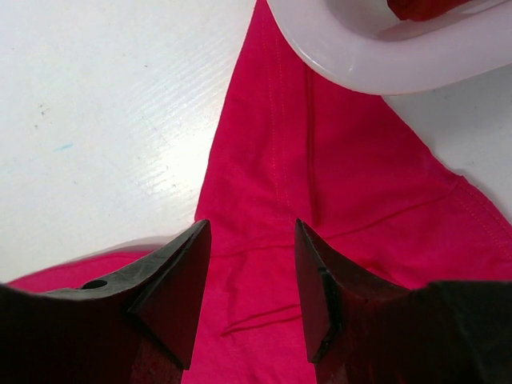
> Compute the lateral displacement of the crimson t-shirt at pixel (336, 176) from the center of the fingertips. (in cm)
It comes to 5.2 centimetres to the right.
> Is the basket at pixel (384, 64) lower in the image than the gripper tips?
No.
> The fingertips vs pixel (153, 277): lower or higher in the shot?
In the shot, the fingertips appear higher than pixel (153, 277).
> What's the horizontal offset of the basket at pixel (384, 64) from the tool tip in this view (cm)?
My estimate is 4.0 centimetres to the right.
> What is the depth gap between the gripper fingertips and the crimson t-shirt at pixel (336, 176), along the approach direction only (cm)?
5.5 centimetres or so.
